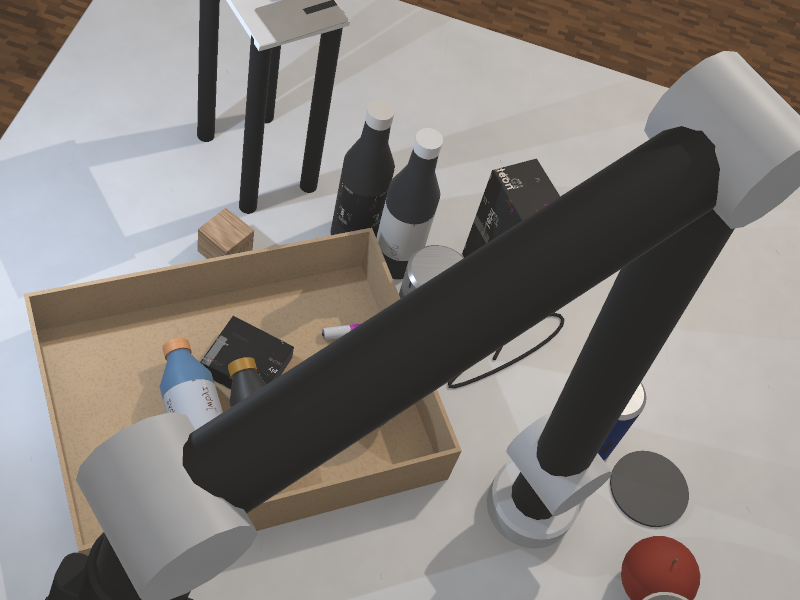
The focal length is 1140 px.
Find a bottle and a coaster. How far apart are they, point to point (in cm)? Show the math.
Bottle: pixel (411, 204), depth ≈ 128.3 cm
Coaster: pixel (649, 488), depth ≈ 129.9 cm
Gap across the image ≈ 42.3 cm
Depth gap = 129.9 - 128.3 = 1.6 cm
Total distance = sqrt(gap across the image^2 + depth gap^2) = sqrt(42.3^2 + 1.6^2) = 42.3 cm
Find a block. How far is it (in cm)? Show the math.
Location: (224, 236)
Edge pixels: (198, 237), (250, 227)
Span in pixels = sqrt((250 - 198)^2 + (237 - 227)^2) = 53 px
Actual span ≈ 6.2 cm
Depth = focal length * actual span / span in pixels = 1140 * 6.2 / 53 = 133.4 cm
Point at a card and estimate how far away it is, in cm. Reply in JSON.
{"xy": [299, 17], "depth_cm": 120.0}
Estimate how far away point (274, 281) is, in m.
1.36
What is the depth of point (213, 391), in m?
1.23
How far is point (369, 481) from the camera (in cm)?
119.0
